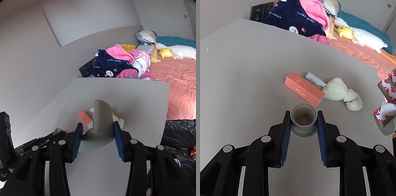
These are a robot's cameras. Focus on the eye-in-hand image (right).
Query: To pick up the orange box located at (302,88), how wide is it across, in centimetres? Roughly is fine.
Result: 3 cm wide.
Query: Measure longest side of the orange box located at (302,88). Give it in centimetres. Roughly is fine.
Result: I'd put the orange box located at (302,88) at 7 cm.
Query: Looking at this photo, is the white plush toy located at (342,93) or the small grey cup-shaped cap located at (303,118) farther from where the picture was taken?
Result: Looks like the white plush toy.
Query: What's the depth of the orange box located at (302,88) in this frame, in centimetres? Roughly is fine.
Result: Close to 19 cm.
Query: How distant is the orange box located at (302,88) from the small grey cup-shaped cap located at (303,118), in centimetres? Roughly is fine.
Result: Approximately 8 cm.
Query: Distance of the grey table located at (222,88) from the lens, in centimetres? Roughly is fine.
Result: Approximately 17 cm.
